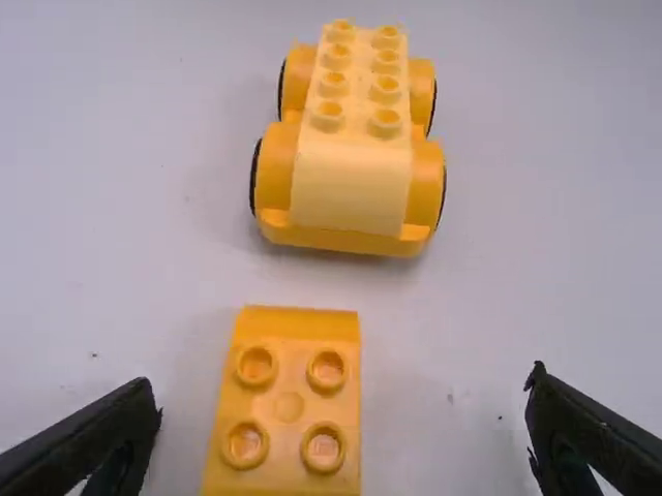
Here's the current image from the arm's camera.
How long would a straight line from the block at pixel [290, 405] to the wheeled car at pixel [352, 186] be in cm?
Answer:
5.9 cm
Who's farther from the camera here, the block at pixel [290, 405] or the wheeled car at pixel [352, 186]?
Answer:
the wheeled car
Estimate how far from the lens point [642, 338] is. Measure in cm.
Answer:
13.1 cm
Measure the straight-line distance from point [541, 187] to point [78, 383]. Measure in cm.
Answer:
17.8 cm
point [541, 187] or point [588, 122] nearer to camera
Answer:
point [541, 187]
